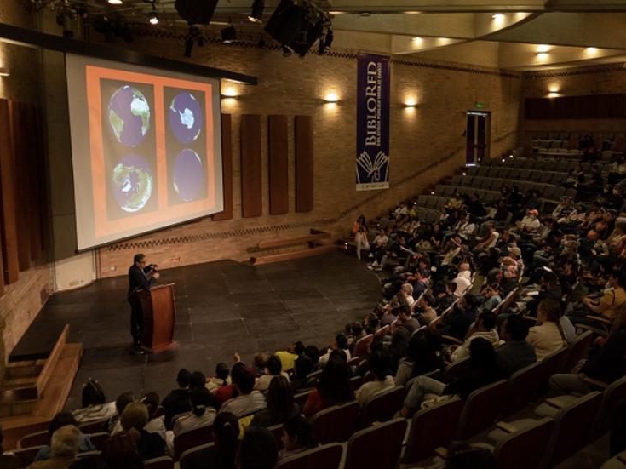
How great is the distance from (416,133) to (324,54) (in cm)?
371

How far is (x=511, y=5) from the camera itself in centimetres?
944

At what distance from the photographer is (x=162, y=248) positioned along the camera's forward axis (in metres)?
12.4

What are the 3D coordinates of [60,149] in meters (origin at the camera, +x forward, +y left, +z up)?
(10.06, 4.14, 1.40)

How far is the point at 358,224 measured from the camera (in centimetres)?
1371

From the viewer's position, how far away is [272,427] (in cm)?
355

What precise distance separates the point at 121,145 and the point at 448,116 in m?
11.2

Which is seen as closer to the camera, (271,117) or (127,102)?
(127,102)

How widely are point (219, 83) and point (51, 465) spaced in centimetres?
885

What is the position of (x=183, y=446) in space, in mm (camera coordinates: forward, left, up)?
(3878, 827, -1361)

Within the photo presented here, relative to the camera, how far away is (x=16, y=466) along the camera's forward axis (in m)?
2.77

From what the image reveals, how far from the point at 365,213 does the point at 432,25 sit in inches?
194

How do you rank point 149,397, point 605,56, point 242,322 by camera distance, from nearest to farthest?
1. point 149,397
2. point 242,322
3. point 605,56

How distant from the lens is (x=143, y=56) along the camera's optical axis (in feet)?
27.5

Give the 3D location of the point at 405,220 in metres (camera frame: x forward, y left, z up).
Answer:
(14.26, -2.24, 0.33)

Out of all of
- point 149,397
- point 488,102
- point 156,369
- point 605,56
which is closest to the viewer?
point 149,397

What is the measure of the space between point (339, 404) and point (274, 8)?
343 inches

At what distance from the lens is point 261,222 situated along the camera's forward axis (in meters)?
13.8

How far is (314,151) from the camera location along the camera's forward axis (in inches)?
568

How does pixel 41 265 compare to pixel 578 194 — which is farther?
pixel 578 194

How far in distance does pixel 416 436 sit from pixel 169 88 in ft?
24.4

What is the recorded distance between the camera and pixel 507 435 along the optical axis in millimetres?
3083

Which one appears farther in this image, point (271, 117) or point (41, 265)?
point (271, 117)
